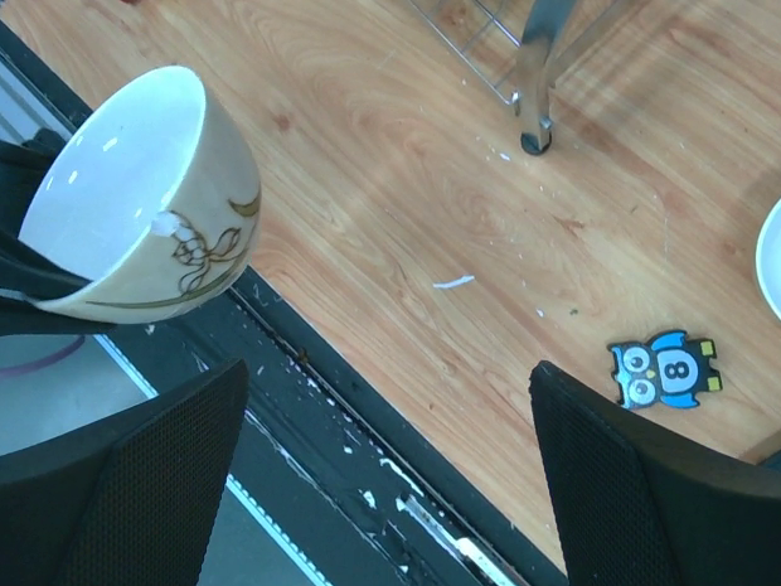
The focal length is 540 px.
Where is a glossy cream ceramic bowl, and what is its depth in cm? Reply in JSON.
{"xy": [117, 185], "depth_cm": 26.6}
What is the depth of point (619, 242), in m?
0.404
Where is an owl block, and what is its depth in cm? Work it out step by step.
Pixel: (663, 372)
Edges: (617, 381), (709, 364)
Size in pixels = √((709 - 617)² + (381 - 364)²) = 94 px
Actual size ≈ 6.2 cm
Depth = focal length × actual size / size in pixels = 540 × 6.2 / 94 = 35.6 cm
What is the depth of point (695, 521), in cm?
6.4
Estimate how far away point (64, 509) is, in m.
0.071
